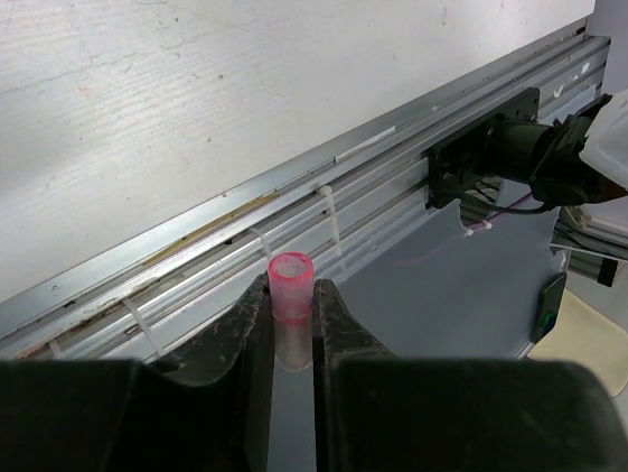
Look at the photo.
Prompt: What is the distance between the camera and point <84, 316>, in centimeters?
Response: Roughly 26.4 cm from the viewpoint.

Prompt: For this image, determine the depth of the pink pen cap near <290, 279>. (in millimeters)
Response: 120 mm.

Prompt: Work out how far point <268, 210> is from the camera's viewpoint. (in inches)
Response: Maybe 12.9 in.

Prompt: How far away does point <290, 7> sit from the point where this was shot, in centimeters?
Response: Depth: 27.4 cm.

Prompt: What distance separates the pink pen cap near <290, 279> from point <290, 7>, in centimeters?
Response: They're about 21.8 cm apart.

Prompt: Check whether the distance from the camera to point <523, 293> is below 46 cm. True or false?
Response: False.

